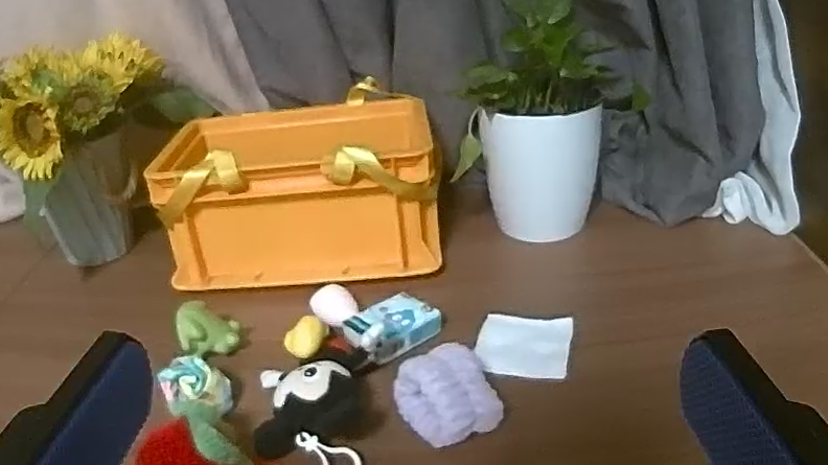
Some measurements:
Is the 14 centimeters opening of the gripper wide enough for the orange bin at pixel [320, 192]?
Nope.
How does the mouse plush compare with the white potted plant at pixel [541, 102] in distance from the camera? Answer farther or closer.
closer
Relative to the orange bin at pixel [320, 192], is the white potted plant on the left or the right in the image?
right
Given that the white potted plant won't move, must the mouse plush go left or right to reach it?
right
